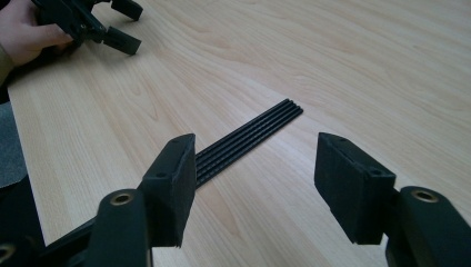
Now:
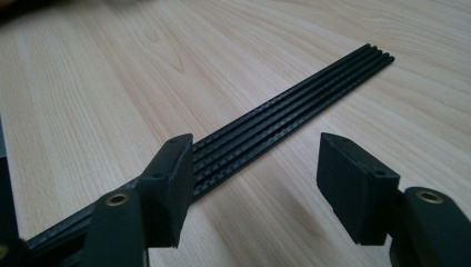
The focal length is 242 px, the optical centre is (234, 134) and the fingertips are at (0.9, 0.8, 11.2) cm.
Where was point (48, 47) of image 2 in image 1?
[56, 99]
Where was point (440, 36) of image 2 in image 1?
[338, 91]
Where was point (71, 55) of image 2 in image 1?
[74, 105]
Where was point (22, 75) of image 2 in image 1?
[37, 122]
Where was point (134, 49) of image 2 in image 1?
[122, 101]
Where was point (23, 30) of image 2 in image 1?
[36, 84]
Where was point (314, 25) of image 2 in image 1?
[255, 81]
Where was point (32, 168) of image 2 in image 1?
[50, 195]
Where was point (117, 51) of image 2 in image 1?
[108, 103]
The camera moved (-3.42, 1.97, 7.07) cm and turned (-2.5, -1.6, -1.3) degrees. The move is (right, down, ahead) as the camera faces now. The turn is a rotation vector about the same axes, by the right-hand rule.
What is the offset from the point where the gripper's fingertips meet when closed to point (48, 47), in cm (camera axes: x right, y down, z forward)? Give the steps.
Match in image 1: (56, 99)
Lens distortion: small
With the camera's turn undone = (56, 99) rotated by (2.5, 1.6, 1.3) degrees = (66, 85)
Parallax in y = 85 − 47 = 38 px
Pixels from centre = 85 − 134 = -49 px
Depth = (focal length × move down − pixels from centre × move ahead) ÷ parallax = (242 × 1.97 − (-49) × 7.07) ÷ 38 = (476.74 − (-346.43)) ÷ 38 = 823.17 ÷ 38 = 21.7 cm
Right of the camera ≈ -16.9 cm
Down from the camera ≈ -7.9 cm
From the fingertips = (right, down, depth) − fingertips = (-16.9, -7.9, 21.7) − (0.9, 0.8, 11.2) = (-17.8, -8.7, 10.5) cm
Is that point where the fingertips would close? no
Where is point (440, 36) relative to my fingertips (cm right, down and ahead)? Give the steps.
Match in image 1: (338, 91)
Lens distortion: small
With the camera's turn undone = (338, 91) rotated by (2.5, 1.6, 1.3) degrees = (348, 82)
Parallax in x = 348 − 440 = -92 px
Pixels from centre = 348 − 234 = 114 px
Depth = (focal length × move right − pixels from centre × move ahead) ÷ parallax = (242 × (-3.42) − 114 × 7.07) ÷ (-92) = (-827.64 − 805.98) ÷ (-92) = -1633.62 ÷ (-92) = 17.8 cm
Right of the camera = (x − centre x) × depth ÷ focal length = (440 − 234) × 17.8 ÷ 242 = 15.2 cm
Down from the camera = (y − centre y) × depth ÷ focal length = (36 − 134) × 17.8 ÷ 242 = -7.2 cm
From the fingertips = (right, down, depth) − fingertips = (15.2, -7.2, 17.8) − (0.9, 0.8, 11.2) = (14.3, -8.0, 6.6) cm
Is that point where the fingertips would close? no
